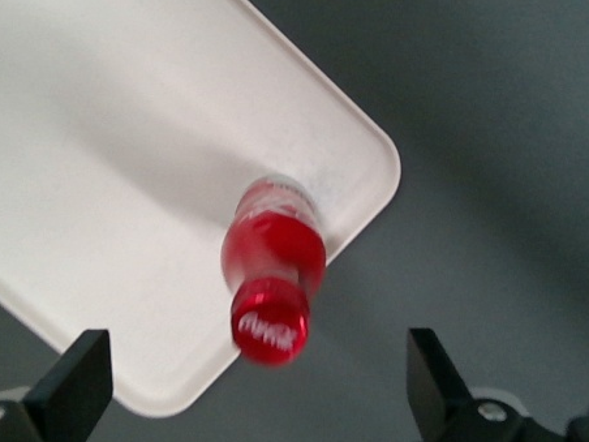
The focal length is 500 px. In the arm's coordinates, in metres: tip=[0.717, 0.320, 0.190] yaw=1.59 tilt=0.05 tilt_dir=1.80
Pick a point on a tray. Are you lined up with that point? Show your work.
Tray: pixel (77, 97)
Where the gripper would land: (254, 313)
Gap right in the picture ≈ -0.119 m
Gap up in the picture ≈ 0.080 m
Picture right, in the arm's axes = (cos(yaw), sin(yaw)) = (cos(1.59), sin(1.59)) = (-0.019, 1.000)
Picture up, in the arm's axes = (-sin(yaw), cos(yaw)) = (-1.000, -0.019)
Move = gap right × picture right + gap up × picture up = -0.119 × (-0.019, 1.000) + 0.080 × (-1.000, -0.019) = (-0.078, -0.121) m
Goal = tip + move = (0.717, 0.320) + (-0.078, -0.121) = (0.639, 0.199) m
Length of the move = √((-0.078)² + (-0.121)²) = 0.144 m
Lined up (within 0.02 m)? 0.144 ≥ 0.02, so no
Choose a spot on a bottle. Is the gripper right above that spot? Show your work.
Bottle: pixel (274, 249)
Where the gripper would land: (254, 313)
Gap right in the picture ≈ 0.008 m
Gap up in the picture ≈ 0.009 m
Picture right, in the arm's axes = (cos(yaw), sin(yaw)) = (cos(1.59), sin(1.59)) = (-0.019, 1.000)
Picture up, in the arm's axes = (-sin(yaw), cos(yaw)) = (-1.000, -0.019)
Move = gap right × picture right + gap up × picture up = 0.008 × (-0.019, 1.000) + 0.009 × (-1.000, -0.019) = (-0.009, 0.008) m
Goal = tip + move = (0.717, 0.320) + (-0.009, 0.008) = (0.708, 0.328) m
Length of the move = √((-0.009)² + 0.008²) = 0.012 m
Lined up (within 0.02 m)? 0.012 < 0.02, so yes
